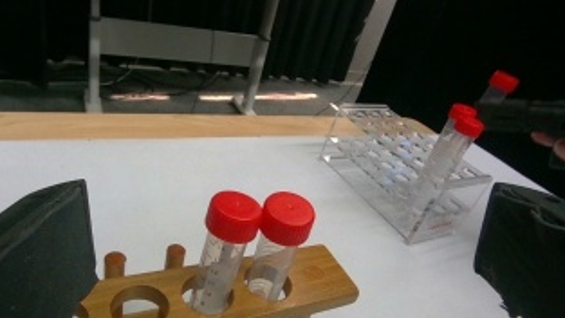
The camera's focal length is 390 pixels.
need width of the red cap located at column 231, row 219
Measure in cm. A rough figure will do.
~2 cm
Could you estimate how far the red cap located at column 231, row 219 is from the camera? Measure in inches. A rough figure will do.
~6 in
